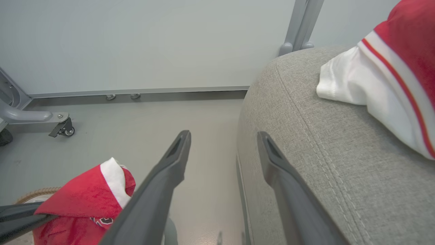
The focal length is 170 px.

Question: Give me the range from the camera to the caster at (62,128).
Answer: 0.536 m.

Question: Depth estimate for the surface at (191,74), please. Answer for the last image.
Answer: Approximately 0.582 m.

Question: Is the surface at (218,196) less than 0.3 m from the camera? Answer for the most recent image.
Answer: No.

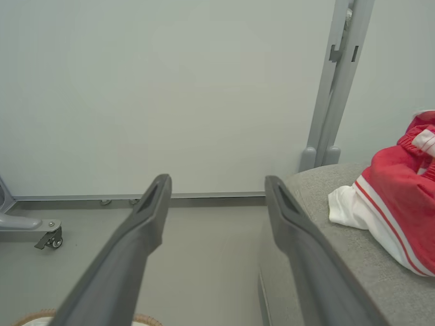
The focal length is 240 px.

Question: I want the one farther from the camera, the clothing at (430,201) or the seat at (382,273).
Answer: the seat

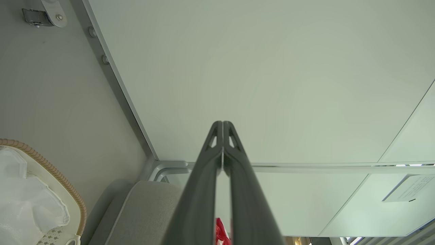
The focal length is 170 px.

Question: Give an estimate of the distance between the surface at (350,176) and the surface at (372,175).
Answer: ~0.108 m

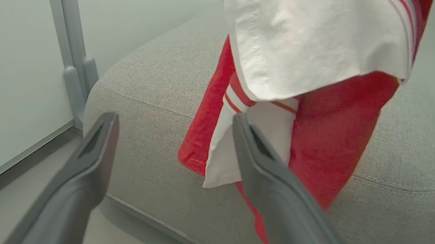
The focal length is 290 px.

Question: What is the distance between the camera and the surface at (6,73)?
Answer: Depth: 0.531 m.

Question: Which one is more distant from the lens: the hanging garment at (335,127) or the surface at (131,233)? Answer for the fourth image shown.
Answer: The farther one is the surface at (131,233).

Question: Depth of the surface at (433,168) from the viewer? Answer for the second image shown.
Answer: Roughly 0.240 m from the viewpoint.

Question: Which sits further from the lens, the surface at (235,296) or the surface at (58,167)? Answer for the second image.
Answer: The surface at (58,167) is the more distant one.

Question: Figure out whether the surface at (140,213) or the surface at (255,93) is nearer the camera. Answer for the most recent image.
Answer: Pretty sure it's the surface at (255,93).

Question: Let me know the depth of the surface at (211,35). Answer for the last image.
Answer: Approximately 0.573 m.

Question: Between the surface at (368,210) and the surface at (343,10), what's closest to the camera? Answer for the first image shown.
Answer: Looks like the surface at (368,210).

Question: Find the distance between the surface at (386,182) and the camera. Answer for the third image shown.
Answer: Approximately 0.804 m.

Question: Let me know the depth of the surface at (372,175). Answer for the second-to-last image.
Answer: 0.797 m.

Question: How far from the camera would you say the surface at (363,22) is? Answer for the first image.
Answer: Estimated at 0.471 m.

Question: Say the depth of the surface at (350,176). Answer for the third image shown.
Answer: 0.815 m, roughly.

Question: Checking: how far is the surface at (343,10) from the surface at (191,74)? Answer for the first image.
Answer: Best guess: 0.486 m.

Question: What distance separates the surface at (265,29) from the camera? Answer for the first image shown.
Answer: It's 0.482 m away.

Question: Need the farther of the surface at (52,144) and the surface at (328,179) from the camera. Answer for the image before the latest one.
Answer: the surface at (328,179)

